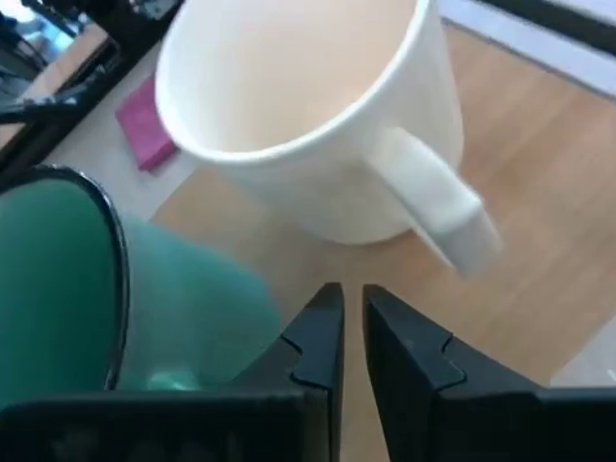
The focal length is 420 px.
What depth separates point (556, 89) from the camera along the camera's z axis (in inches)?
6.32

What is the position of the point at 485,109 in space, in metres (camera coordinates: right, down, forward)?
(0.075, -0.051, 0.172)

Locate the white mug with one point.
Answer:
[300, 117]

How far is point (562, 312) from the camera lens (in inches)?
5.40

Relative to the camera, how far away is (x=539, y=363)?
0.135 metres

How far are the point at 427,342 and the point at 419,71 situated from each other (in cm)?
6.1

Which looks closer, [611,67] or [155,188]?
[611,67]

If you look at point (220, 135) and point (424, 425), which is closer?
point (424, 425)

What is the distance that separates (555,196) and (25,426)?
0.539 ft

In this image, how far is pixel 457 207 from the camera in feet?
0.287

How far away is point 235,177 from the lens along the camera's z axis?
0.113 meters

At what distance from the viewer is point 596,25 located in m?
0.136

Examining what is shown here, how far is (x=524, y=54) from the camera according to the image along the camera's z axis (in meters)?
0.171

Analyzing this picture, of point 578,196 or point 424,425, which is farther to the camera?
point 578,196

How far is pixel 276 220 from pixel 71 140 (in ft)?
1.636

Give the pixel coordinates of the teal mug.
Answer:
[31,295]

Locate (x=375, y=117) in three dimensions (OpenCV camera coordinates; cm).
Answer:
(1.5, -2.6, 9.4)

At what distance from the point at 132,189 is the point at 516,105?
424 millimetres

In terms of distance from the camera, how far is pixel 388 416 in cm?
8.6
